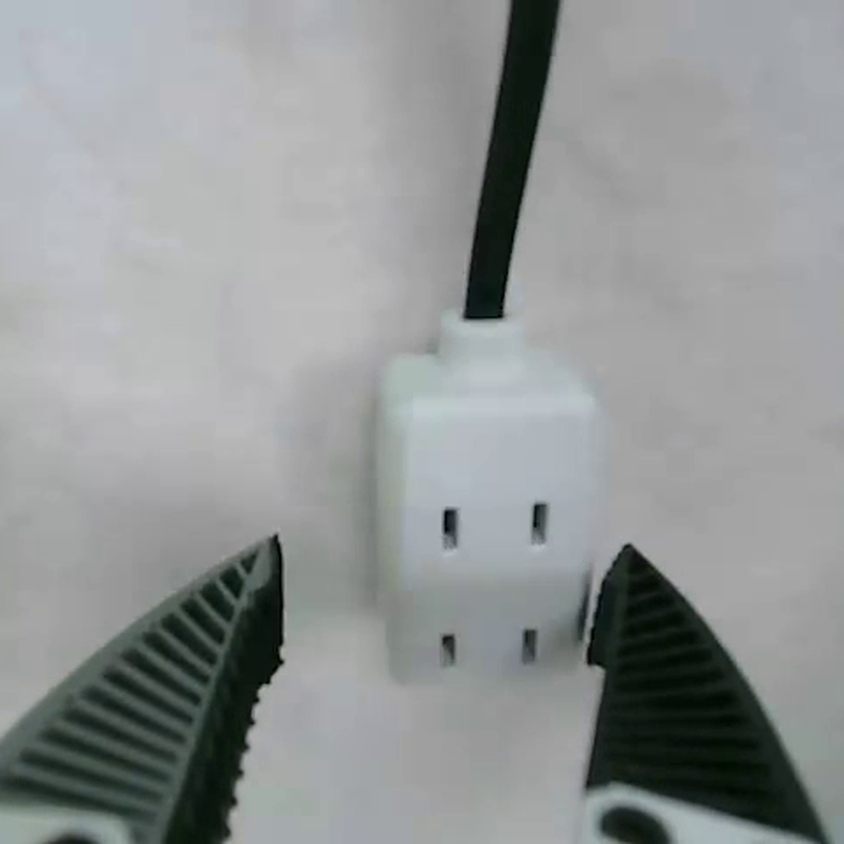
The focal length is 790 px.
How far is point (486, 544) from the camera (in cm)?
11.2
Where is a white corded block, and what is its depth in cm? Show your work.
Location: (491, 443)
Endpoints: (488, 320), (488, 674)
Apparent span = 674 - 320 = 354 px
Actual span ≈ 5.2 cm
Depth = focal length × actual span / apparent span = 790 × 5.2 / 354 = 11.6 cm
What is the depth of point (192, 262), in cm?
11.4
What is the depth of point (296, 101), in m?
0.106
